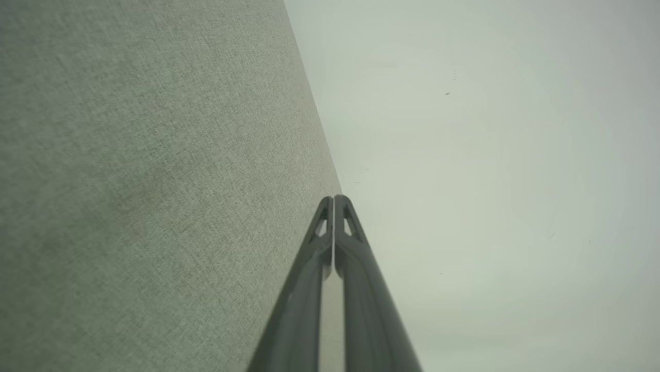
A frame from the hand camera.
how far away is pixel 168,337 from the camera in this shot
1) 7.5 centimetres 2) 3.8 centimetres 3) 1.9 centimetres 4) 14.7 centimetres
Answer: 4
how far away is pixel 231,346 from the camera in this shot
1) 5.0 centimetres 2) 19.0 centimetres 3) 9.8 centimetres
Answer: 2
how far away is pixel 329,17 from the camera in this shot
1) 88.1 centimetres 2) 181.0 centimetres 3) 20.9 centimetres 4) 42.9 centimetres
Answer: 4
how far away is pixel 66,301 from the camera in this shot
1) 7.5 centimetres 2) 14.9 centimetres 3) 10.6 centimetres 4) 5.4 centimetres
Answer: 3
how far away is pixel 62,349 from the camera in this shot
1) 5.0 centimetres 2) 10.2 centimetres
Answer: 2
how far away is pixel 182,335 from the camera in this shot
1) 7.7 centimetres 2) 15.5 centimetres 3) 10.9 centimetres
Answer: 2
